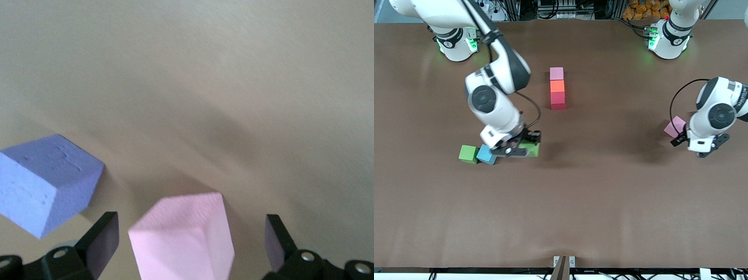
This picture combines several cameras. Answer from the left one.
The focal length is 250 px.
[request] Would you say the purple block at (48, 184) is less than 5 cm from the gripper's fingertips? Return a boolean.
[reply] False
